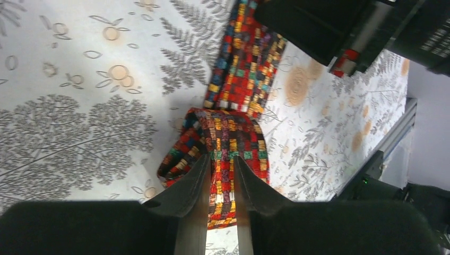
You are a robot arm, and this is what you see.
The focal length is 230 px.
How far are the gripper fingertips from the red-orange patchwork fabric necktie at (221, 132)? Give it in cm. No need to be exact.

2

